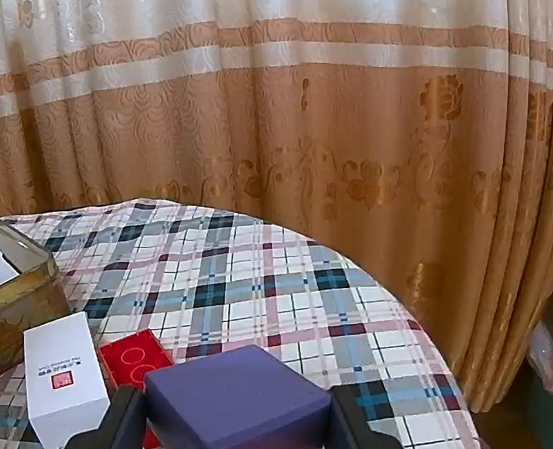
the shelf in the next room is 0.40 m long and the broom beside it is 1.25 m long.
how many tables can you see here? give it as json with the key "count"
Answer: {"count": 1}
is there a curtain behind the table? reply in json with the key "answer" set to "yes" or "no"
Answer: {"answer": "yes"}
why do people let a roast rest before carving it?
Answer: resting helps the meat hold on to its juices when it's cut.
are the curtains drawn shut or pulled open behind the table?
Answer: they're drawn shut across the back.
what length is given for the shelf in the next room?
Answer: 0.40 m
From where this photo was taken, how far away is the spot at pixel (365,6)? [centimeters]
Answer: about 56.2cm
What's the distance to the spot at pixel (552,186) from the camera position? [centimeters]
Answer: about 60.3cm
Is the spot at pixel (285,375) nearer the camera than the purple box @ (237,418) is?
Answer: no
